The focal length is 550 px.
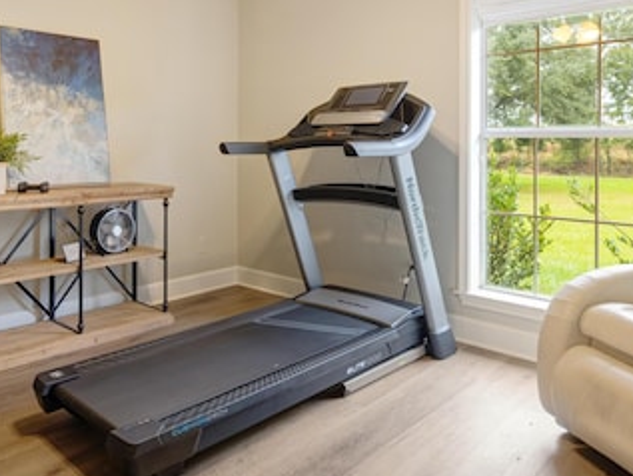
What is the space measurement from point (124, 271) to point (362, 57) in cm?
222

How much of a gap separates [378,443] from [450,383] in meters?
0.70

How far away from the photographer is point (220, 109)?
4.33 m

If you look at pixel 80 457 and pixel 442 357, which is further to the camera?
pixel 442 357

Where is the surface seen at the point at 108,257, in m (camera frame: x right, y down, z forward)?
(-1.29, 0.11, 3.35)

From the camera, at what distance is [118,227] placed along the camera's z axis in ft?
11.3

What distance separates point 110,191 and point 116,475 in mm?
1689

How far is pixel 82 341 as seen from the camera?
3104mm

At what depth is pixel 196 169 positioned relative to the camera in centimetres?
421

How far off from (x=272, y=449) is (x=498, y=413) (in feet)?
3.37

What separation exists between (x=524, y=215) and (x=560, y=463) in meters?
1.49

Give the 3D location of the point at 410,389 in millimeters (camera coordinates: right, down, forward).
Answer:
(429, 697, 2820)

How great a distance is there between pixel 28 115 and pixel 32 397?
162 cm

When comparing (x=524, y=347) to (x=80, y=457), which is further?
(x=524, y=347)

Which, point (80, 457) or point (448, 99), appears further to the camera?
point (448, 99)

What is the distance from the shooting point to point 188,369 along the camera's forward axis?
2.46 m

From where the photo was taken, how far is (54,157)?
3266mm

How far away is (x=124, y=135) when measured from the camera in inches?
146

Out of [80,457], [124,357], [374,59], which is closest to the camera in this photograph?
[80,457]

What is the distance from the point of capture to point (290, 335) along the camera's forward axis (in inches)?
114

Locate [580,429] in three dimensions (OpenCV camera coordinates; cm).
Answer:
(95, 68, 225)

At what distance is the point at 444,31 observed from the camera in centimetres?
329

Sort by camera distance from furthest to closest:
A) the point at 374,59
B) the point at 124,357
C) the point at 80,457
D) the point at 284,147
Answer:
the point at 374,59, the point at 284,147, the point at 124,357, the point at 80,457
